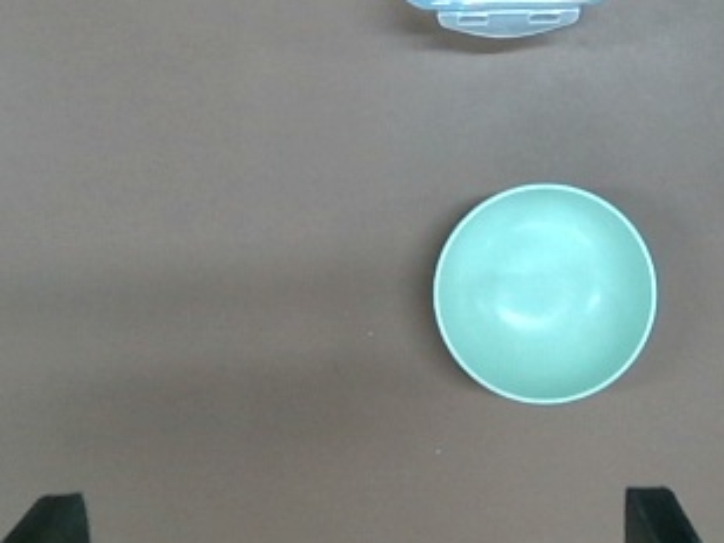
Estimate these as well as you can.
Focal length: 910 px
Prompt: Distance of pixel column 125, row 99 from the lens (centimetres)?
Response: About 60.3 centimetres

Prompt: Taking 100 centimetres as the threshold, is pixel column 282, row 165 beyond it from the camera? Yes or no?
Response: No

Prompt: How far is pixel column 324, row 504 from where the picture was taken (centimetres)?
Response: About 62.8 centimetres

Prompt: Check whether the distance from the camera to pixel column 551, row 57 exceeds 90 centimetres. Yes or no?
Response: No

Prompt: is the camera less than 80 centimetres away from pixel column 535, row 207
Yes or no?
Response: Yes

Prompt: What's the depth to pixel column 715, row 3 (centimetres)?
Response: About 55.8 centimetres

